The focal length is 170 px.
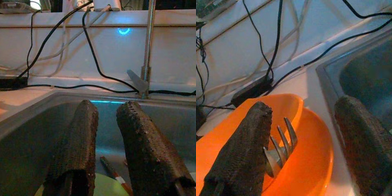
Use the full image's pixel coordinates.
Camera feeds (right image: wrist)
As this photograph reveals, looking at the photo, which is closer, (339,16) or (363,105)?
(363,105)

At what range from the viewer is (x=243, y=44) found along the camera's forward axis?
1.508 ft

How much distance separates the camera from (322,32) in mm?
454

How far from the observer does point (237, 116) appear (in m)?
0.275

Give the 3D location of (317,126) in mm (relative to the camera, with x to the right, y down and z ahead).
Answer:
(30, 37, 213)

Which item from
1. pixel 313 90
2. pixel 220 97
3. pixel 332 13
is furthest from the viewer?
pixel 220 97

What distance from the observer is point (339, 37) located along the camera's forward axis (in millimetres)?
454

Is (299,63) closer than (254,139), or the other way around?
(254,139)

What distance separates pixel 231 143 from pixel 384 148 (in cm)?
5.8

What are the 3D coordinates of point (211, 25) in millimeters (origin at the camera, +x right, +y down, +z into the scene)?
(-217, -190, 429)

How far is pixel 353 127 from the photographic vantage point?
0.255 feet

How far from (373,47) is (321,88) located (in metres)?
0.165

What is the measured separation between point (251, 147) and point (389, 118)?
41.6cm

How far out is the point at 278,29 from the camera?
0.380 m

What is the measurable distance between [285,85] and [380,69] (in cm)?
24.0

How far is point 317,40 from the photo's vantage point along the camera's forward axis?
0.465 metres

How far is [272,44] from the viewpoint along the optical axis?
0.453m
